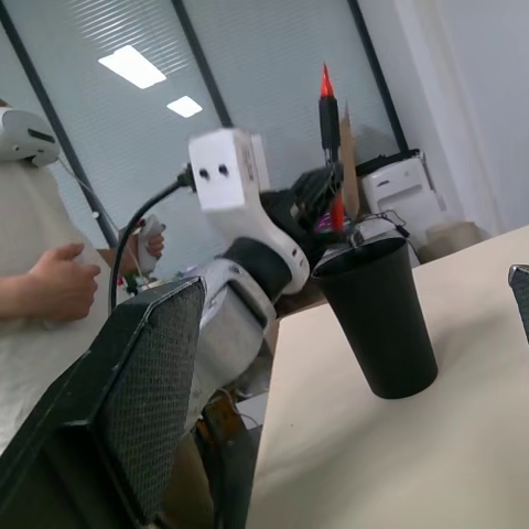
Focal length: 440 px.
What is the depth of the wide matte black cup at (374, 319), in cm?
34.2
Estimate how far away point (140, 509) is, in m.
0.065
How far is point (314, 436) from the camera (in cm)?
34.2
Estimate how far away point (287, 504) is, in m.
0.280
